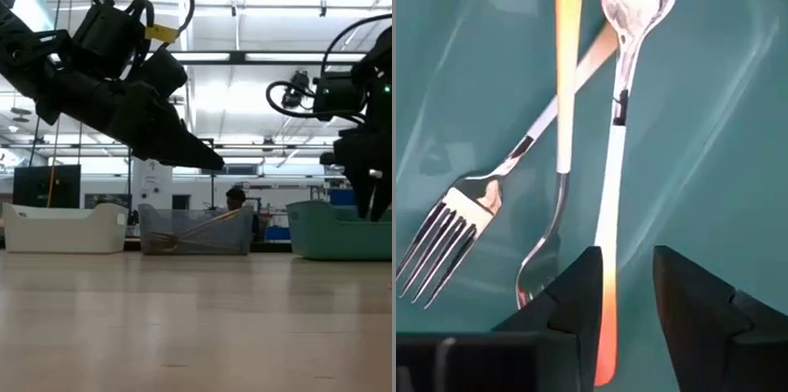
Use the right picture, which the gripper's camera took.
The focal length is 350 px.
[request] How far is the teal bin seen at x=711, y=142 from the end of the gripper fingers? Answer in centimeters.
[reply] 7.7
